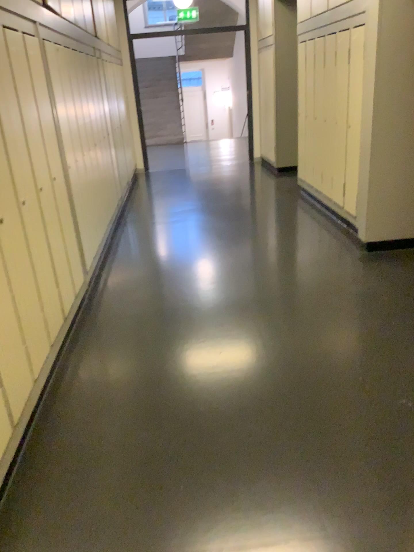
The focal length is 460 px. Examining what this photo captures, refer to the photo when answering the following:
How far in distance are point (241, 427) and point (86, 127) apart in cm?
301

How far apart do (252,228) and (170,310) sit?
1.87 metres

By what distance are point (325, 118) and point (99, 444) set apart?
397 centimetres

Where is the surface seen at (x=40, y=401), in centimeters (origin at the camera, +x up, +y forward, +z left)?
(-65, 230, 82)

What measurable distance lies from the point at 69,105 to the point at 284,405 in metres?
2.63

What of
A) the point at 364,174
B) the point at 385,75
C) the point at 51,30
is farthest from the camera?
the point at 364,174

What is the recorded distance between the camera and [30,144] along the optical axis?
239 cm

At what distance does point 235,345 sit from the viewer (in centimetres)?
273

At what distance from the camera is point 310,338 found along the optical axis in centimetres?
273

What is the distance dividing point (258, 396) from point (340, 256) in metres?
1.99

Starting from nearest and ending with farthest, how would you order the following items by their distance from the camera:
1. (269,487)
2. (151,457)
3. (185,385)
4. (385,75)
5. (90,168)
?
(269,487)
(151,457)
(185,385)
(385,75)
(90,168)

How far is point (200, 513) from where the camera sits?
1.68 m

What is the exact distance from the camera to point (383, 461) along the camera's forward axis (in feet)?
6.00

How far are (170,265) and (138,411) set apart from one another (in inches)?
76.0

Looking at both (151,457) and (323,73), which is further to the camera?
(323,73)

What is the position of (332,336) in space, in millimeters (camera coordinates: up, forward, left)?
(-394, 2725, -747)

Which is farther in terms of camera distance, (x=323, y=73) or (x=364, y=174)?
(x=323, y=73)

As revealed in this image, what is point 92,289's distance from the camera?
11.8 feet

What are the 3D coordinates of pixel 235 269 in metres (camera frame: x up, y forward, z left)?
(0.00, 3.82, -0.24)

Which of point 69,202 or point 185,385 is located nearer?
point 185,385

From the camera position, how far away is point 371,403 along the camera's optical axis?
2.16 meters

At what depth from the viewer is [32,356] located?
219cm

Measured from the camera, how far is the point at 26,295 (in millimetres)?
2141
